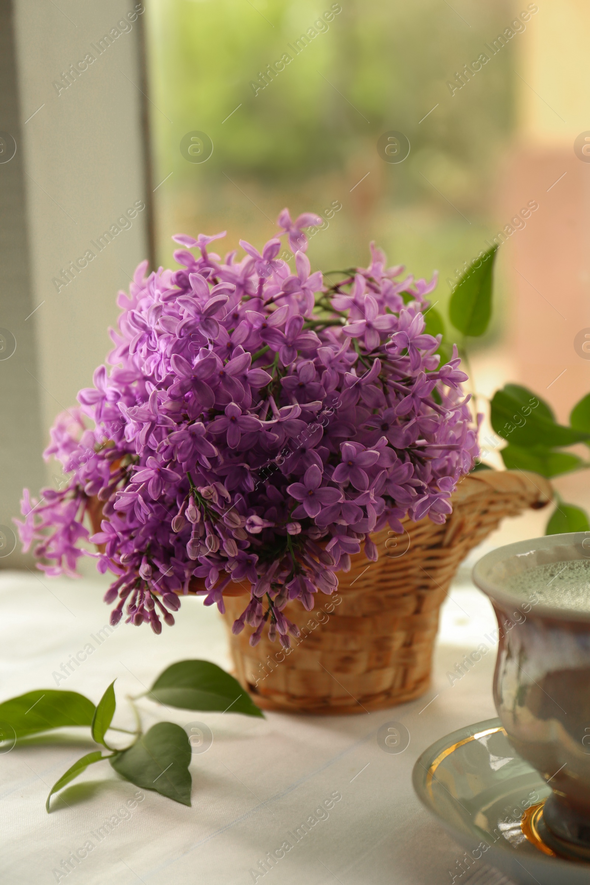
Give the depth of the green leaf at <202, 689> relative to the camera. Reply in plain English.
Maybe 54.1cm.

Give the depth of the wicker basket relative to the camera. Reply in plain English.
Maybe 53.4cm.

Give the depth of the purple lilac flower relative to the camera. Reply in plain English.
Maybe 46.6cm.

